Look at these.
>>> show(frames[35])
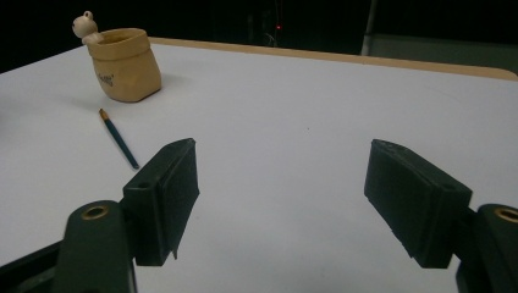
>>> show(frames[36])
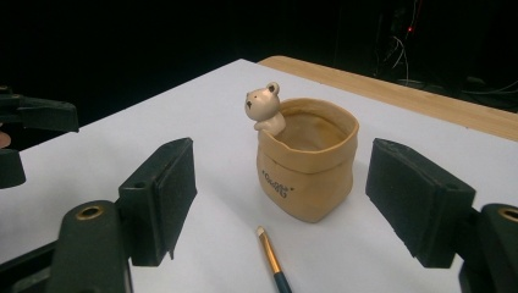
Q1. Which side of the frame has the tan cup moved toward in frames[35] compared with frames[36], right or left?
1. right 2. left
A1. 2.

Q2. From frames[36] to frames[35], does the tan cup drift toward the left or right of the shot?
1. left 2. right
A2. 1.

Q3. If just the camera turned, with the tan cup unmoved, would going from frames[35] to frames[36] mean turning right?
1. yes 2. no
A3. 2.

